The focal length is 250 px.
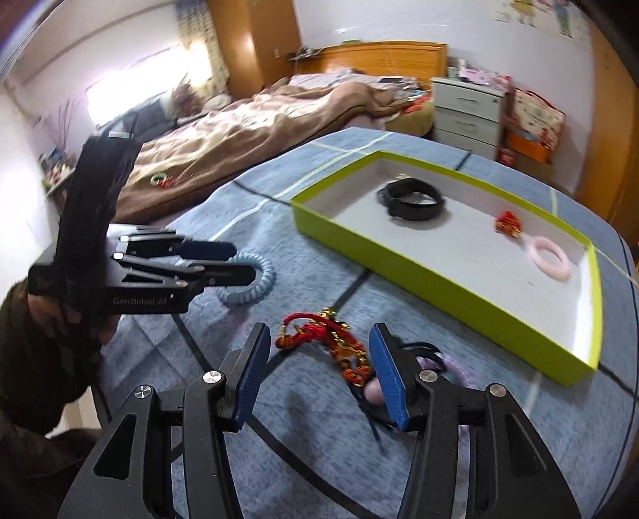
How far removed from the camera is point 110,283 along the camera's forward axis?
0.098 metres

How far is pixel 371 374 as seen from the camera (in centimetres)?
12.5

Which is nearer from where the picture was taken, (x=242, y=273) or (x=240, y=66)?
(x=242, y=273)

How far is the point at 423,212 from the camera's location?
20.6 cm

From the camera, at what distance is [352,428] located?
0.367 feet

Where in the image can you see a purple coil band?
(451, 369)

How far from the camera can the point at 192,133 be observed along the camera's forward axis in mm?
981

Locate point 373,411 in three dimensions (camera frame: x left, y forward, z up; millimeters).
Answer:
(-29, 112, -76)

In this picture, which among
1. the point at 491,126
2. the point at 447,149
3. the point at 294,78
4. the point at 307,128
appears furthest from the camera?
the point at 294,78

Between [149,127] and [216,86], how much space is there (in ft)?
2.769

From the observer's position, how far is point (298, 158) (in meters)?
0.357

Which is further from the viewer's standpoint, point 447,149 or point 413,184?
point 447,149

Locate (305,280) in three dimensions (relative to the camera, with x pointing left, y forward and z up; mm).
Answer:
(9, 189, -9)

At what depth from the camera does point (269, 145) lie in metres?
0.606

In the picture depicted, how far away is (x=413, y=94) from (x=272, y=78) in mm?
1354

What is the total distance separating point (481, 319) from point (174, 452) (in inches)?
8.31

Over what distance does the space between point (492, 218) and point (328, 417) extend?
0.235 meters

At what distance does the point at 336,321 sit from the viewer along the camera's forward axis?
15.9 centimetres
